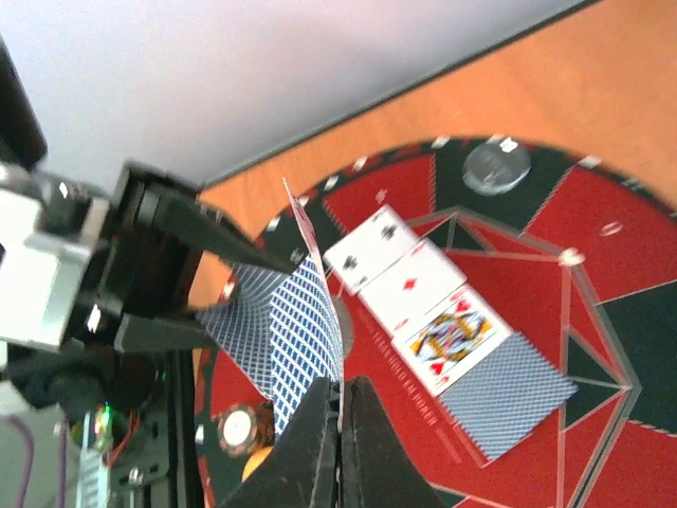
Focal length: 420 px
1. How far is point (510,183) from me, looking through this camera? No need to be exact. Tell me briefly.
Estimated at 16 in.
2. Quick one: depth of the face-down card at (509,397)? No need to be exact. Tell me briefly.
Looks like 13 in.
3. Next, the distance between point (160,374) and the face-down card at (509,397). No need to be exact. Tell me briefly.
Just about 13 in.
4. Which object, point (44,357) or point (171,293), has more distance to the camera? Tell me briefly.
Farther: point (44,357)
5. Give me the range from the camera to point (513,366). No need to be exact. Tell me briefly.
Looks like 13 in.
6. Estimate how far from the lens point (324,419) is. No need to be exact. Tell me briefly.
The camera is 3 in from point (324,419).
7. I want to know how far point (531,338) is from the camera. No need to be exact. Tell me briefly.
Looks like 13 in.
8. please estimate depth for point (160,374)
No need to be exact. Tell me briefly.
Approximately 17 in.
